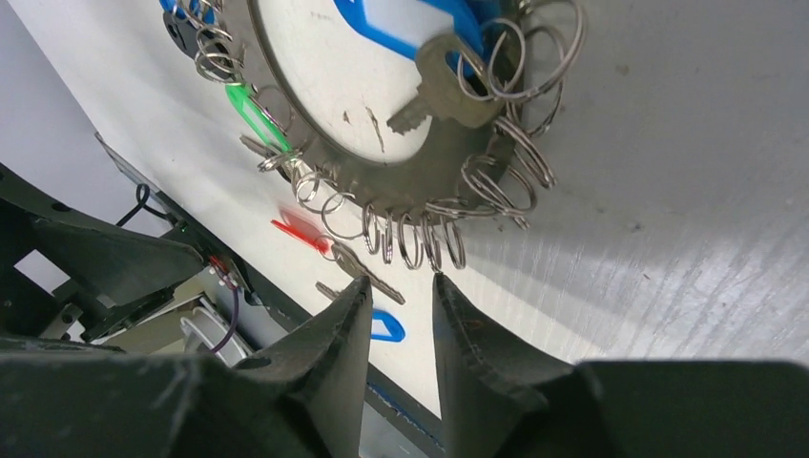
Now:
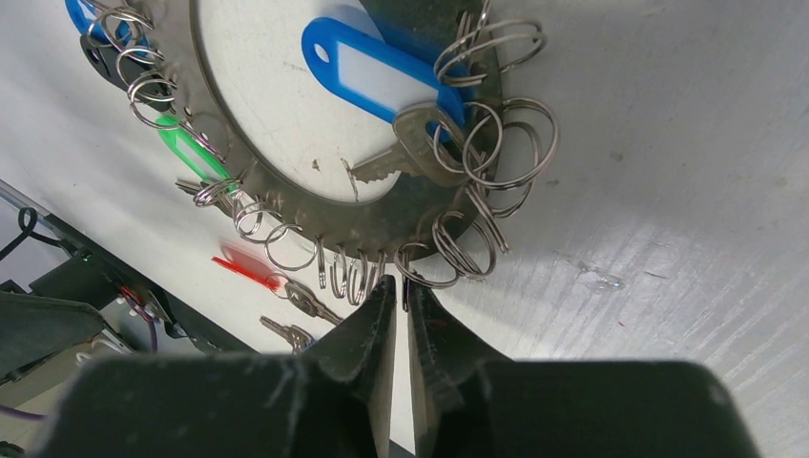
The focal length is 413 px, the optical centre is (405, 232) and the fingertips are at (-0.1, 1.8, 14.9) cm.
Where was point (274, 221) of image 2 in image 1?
[330, 190]
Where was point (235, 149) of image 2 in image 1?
[296, 121]
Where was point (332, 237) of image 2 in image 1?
[380, 202]
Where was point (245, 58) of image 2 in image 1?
[282, 14]
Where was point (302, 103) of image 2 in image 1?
[329, 53]
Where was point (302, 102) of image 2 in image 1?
[329, 52]
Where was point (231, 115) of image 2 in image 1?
[286, 83]
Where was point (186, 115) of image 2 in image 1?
[253, 91]
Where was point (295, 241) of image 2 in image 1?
[351, 210]
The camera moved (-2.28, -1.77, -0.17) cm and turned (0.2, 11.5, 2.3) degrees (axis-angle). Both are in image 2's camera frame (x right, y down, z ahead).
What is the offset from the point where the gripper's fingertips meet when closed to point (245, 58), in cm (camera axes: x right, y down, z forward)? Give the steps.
In image 1: (282, 14)
Lens distortion: small
With the camera's turn undone = (282, 14) rotated by (-0.2, -11.5, -2.3) degrees = (175, 4)
Disparity in x = 175 - 245 = -70 px
Pixels from centre = 175 - 405 = -230 px
Depth = (focal length * move right - pixels from centre * move ahead) / disparity = (413 * (-2.28) - (-230) * (-0.17)) / (-70) = (-941.64 - 39.1) / (-70) = -980.74 / (-70) = 14.0 cm
Right of the camera = (x - centre x) * depth / focal length = (245 - 405) * 14.0 / 413 = -5.4 cm
Down from the camera = (y - centre y) * depth / focal length = (58 - 232) * 14.0 / 413 = -5.9 cm
From the fingertips = (right, down, depth) - fingertips = (-5.4, -5.9, 14.0) - (-0.1, 1.8, 14.9) = (-5.3, -7.7, -0.9) cm
Between the fingers? no
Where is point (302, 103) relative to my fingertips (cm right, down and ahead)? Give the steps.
In image 1: (329, 53)
Lens distortion: small
With the camera's turn undone = (329, 53) rotated by (-0.2, -11.5, -2.3) degrees = (231, 49)
Disparity in x = 231 - 302 = -71 px
Pixels from centre = 231 - 405 = -174 px
Depth = (focal length * move right - pixels from centre * move ahead) / disparity = (413 * (-2.28) - (-174) * (-0.17)) / (-71) = (-941.64 - 29.58) / (-71) = -971.22 / (-71) = 13.7 cm
Right of the camera = (x - centre x) * depth / focal length = (302 - 405) * 13.7 / 413 = -3.4 cm
Down from the camera = (y - centre y) * depth / focal length = (103 - 232) * 13.7 / 413 = -4.3 cm
From the fingertips = (right, down, depth) - fingertips = (-3.4, -4.3, 13.7) - (-0.1, 1.8, 14.9) = (-3.3, -6.1, -1.2) cm
Between the fingers? no
